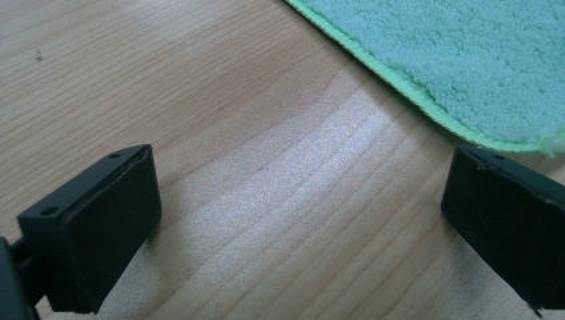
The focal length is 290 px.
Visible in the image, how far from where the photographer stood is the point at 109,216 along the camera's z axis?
6.4cm

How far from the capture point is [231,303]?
3.35 inches

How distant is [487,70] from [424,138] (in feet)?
0.135

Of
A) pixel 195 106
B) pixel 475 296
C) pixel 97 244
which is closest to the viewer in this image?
pixel 97 244

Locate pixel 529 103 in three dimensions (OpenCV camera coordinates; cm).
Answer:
(9.4, -2.2, 10.9)

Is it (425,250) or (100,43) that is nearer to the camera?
(425,250)

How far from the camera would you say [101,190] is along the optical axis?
0.204 ft

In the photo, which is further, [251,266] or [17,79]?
[17,79]

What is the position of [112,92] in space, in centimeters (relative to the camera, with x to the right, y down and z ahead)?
(-6.7, -2.7, 11.3)

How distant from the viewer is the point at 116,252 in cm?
6.7

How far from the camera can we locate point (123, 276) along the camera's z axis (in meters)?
0.088

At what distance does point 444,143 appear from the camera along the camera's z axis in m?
0.106

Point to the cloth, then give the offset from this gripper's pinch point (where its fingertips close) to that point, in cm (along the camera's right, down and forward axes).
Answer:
(467, 60), offset (7.1, -3.6, 0.9)

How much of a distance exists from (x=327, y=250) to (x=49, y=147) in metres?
0.104

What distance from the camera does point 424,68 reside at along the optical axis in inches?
4.48

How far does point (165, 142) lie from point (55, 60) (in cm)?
6.4

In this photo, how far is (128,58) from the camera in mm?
120
